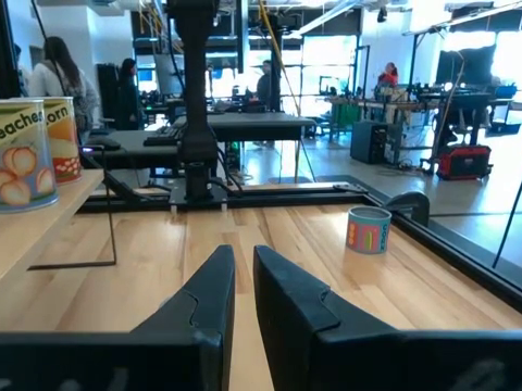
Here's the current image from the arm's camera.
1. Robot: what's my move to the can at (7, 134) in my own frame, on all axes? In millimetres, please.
190 mm left / 1 mm up / 203 mm forward
